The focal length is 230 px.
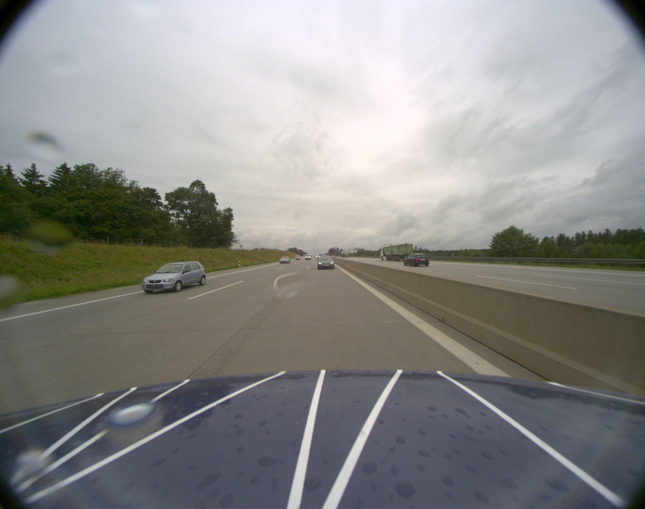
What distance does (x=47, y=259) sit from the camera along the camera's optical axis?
50.7ft

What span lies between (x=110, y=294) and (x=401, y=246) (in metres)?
40.4

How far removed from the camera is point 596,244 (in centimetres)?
5605

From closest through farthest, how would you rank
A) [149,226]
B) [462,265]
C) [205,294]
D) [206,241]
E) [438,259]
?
[205,294], [438,259], [462,265], [149,226], [206,241]

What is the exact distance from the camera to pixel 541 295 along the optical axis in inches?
348

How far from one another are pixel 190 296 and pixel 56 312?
401cm

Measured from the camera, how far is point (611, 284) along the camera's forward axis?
10640 millimetres

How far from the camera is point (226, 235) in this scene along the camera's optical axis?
190ft

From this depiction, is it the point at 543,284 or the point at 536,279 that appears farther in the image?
the point at 536,279

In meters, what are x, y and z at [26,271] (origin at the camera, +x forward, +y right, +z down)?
(13.65, -17.94, 0.85)

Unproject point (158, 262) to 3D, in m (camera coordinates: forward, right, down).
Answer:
(24.76, -18.02, 0.57)

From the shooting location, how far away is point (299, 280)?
14586 millimetres

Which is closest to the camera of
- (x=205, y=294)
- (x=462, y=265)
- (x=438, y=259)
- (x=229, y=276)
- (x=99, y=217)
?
(x=205, y=294)

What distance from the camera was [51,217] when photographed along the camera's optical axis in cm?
2476

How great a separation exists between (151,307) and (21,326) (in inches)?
114

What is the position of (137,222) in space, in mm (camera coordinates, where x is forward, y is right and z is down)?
(32236, -26522, -4895)

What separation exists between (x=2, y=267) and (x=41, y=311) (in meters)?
9.24

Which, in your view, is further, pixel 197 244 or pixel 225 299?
pixel 197 244

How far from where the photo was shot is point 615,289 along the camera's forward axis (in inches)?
373

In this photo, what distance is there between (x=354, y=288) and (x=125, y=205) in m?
35.8

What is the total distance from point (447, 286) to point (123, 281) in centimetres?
2283

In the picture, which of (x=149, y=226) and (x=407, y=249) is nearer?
(x=149, y=226)

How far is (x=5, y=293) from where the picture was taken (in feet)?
37.0
